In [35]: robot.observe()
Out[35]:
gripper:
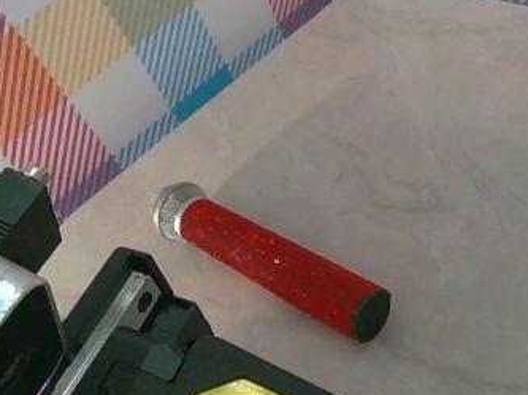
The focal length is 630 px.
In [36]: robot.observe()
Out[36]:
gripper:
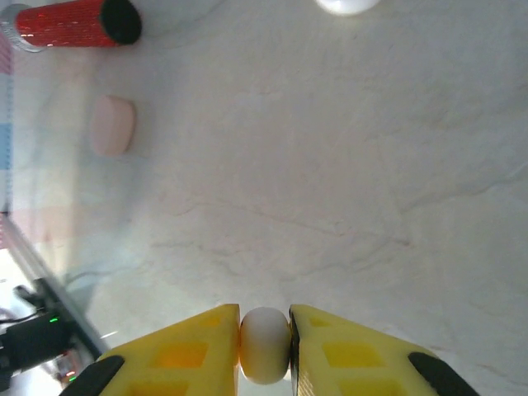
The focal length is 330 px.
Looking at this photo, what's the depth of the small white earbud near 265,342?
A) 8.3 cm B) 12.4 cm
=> A
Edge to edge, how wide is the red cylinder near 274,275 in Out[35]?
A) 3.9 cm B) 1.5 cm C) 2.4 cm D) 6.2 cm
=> A
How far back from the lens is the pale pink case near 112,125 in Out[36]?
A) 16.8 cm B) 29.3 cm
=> B
